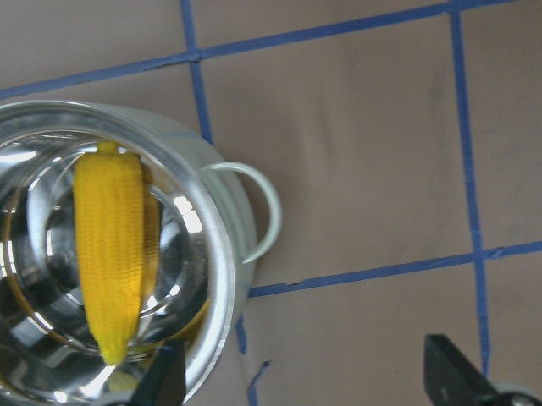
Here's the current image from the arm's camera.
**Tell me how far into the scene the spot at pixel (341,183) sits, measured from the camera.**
381 millimetres

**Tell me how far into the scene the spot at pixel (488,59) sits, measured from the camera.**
361 millimetres

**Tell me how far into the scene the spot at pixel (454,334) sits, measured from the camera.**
399 millimetres

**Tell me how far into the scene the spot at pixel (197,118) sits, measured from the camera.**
377 millimetres

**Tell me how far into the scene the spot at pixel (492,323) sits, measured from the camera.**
397 millimetres

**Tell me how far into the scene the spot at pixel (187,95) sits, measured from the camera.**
374 millimetres

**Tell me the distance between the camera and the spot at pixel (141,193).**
318 millimetres

